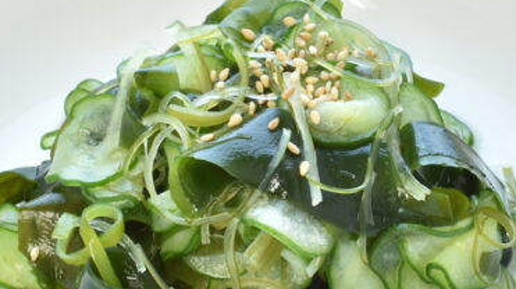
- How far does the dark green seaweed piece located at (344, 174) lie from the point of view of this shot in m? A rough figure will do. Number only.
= 0.51
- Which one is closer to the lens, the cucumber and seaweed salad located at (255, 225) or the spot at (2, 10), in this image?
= cucumber and seaweed salad located at (255, 225)
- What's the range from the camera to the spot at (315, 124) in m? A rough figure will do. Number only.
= 0.51
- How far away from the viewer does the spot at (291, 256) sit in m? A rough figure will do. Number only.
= 0.51
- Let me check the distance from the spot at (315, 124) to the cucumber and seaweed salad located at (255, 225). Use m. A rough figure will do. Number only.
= 0.04
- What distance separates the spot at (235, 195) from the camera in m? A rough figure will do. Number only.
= 0.51
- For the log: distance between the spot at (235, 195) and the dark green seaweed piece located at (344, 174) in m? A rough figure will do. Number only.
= 0.03
